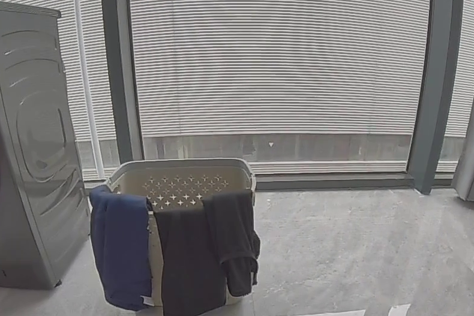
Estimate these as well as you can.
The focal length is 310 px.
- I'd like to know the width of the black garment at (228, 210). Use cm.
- 10.2 cm
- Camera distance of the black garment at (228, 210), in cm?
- 66.6 cm
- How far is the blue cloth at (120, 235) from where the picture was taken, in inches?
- 26.4 in
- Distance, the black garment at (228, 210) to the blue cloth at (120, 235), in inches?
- 9.7 in
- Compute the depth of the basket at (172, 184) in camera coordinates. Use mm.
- 928 mm
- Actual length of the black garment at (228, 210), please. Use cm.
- 23.2 cm
